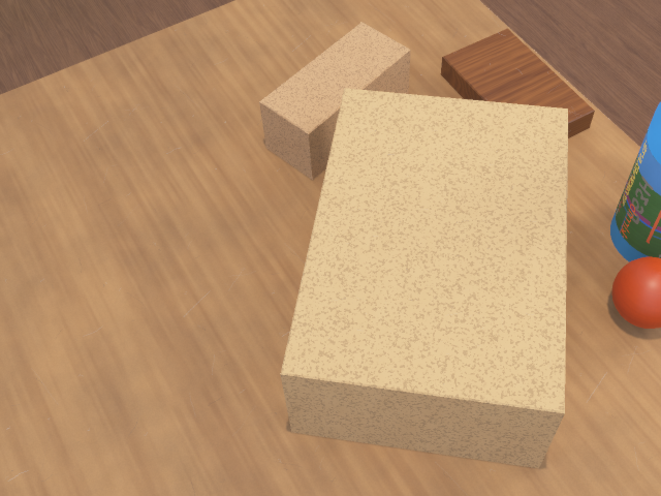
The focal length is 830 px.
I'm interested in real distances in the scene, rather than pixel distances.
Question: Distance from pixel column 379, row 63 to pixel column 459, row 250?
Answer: 18.4 cm

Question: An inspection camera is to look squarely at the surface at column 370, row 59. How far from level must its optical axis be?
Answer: 90°

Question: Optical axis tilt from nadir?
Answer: 35°

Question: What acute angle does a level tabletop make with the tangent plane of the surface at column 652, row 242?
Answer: 90°

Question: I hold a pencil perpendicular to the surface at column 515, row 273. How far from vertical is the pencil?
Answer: 0°

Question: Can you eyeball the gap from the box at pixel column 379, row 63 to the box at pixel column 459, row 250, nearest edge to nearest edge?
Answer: 0.9 cm

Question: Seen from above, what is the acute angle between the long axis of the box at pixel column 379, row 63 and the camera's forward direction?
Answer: 46°

